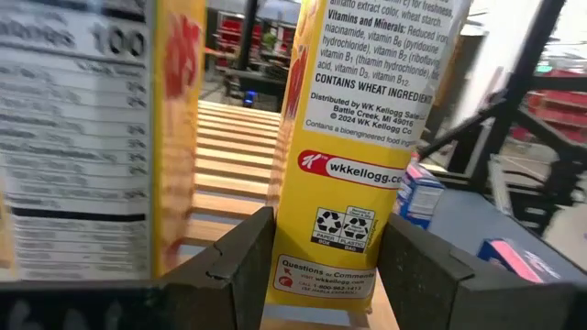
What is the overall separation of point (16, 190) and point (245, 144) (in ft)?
0.665

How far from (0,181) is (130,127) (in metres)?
0.035

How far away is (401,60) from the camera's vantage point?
0.076 metres

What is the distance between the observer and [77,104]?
68mm

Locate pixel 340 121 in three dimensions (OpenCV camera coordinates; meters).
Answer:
(0.012, -0.013, 0.082)

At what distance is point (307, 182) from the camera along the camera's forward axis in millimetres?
88

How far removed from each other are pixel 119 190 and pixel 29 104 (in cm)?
2.7

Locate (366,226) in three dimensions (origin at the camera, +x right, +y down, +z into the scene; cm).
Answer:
(2.1, 1.8, 9.1)

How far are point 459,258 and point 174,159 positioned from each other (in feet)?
0.282

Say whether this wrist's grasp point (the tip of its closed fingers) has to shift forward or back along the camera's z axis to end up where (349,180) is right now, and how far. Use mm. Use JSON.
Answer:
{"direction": "back", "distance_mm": 23}

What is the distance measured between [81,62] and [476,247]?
23.21 inches

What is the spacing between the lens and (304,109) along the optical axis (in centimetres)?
8.3

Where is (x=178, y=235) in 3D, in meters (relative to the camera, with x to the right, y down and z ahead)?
(-0.048, 0.027, 0.121)

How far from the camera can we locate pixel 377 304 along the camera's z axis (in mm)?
119

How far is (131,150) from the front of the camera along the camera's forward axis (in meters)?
0.075

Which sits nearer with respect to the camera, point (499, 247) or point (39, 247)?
point (39, 247)

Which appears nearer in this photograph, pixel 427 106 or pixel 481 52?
pixel 427 106

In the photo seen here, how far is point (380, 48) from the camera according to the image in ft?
0.249

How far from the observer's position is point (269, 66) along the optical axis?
1.161m

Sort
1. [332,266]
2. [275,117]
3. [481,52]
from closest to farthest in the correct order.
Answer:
[332,266], [275,117], [481,52]

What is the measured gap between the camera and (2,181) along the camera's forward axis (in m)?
0.073

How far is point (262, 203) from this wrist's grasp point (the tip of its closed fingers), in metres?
0.075

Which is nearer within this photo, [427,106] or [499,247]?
[427,106]

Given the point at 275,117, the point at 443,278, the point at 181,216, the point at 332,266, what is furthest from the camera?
the point at 275,117

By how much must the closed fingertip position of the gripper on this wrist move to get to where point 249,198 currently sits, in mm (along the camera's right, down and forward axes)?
(-39, 0, 76)

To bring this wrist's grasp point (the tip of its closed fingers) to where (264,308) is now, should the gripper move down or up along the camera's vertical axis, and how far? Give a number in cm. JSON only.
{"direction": "down", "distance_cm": 3.1}

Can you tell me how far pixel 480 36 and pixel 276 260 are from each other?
499.2 centimetres
